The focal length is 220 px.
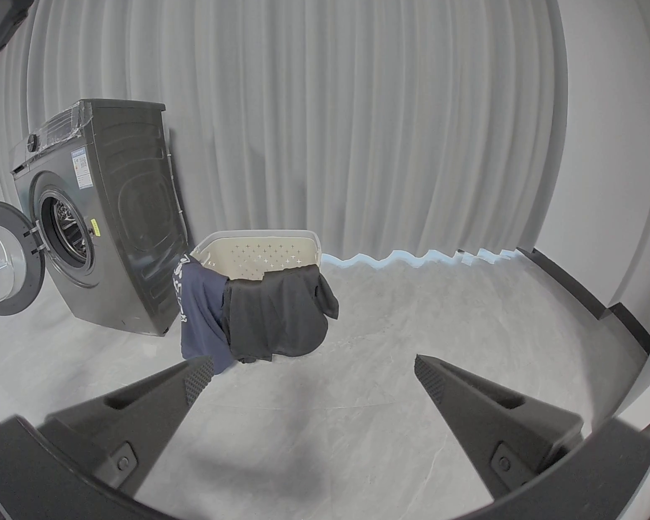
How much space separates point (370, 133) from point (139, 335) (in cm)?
131.9

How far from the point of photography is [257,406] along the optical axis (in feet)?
1.779

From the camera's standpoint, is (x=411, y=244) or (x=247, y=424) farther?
(x=411, y=244)

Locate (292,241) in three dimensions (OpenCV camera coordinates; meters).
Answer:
(-0.112, -0.063, 0.735)

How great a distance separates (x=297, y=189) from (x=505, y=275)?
4.341ft

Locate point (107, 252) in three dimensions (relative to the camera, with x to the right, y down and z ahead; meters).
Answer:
(-0.658, -0.013, 0.476)

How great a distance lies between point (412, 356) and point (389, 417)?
242mm

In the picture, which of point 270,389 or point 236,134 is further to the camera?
point 236,134

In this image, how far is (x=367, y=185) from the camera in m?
1.011

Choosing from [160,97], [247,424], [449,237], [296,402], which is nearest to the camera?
[247,424]

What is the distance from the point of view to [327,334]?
2.599ft

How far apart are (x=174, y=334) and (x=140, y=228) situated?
429 millimetres

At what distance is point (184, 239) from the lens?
2.862 ft

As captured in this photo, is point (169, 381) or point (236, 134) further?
point (236, 134)

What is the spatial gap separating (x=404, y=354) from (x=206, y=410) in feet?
2.174

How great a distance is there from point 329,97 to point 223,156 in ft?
1.762

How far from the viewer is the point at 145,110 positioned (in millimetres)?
502

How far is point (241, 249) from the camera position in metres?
0.745

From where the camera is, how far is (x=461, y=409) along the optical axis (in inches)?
2.73

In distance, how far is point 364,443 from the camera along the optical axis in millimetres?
469

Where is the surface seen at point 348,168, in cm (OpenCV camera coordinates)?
(11.2, -41.6, 94.2)

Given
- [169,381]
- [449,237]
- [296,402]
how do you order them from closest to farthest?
[169,381]
[296,402]
[449,237]

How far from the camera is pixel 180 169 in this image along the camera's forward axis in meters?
0.845
